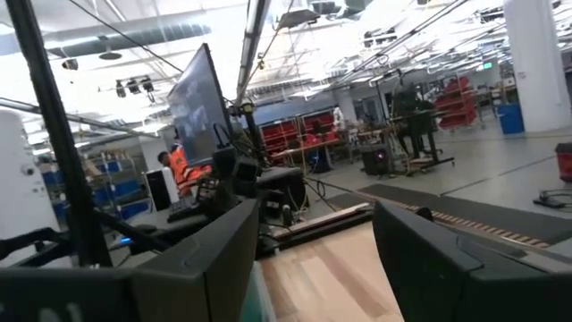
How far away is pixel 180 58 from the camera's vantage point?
16.717 feet

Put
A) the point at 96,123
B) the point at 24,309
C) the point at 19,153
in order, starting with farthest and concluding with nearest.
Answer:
the point at 96,123
the point at 19,153
the point at 24,309

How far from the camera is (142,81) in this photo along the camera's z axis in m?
5.327

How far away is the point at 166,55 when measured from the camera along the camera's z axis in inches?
192.62

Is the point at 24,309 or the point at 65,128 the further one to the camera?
the point at 65,128

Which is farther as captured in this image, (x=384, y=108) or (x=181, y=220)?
(x=384, y=108)

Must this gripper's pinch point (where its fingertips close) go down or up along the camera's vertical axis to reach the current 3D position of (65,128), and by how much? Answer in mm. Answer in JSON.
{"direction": "up", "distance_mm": 99}

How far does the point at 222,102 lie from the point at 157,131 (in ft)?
16.698

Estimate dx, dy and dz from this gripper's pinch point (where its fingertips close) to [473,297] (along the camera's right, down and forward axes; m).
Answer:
(0.025, 0.007, -0.054)

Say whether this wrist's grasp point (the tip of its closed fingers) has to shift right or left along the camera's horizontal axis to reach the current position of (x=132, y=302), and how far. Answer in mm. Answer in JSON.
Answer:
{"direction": "left", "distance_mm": 31}

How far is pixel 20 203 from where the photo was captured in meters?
3.472

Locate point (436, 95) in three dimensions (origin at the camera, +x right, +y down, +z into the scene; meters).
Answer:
(2.983, -1.355, 5.769)

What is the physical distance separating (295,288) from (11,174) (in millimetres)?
4433

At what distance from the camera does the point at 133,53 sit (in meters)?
4.765

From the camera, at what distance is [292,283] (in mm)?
590

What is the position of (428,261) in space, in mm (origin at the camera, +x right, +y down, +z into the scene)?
(34, 24, 69)

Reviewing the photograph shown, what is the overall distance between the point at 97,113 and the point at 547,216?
21.860 feet

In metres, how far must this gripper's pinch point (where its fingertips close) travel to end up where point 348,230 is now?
0.749

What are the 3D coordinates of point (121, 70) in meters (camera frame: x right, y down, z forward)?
(-3.036, -1.675, 5.185)

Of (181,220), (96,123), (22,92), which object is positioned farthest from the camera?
(96,123)

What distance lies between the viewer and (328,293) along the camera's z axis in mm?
519

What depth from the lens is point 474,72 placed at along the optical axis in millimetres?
5933

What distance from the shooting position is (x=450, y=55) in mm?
5869

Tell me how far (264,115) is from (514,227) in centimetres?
428.1

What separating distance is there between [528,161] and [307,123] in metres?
3.665

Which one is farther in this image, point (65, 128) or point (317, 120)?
point (317, 120)

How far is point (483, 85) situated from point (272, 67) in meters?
4.352
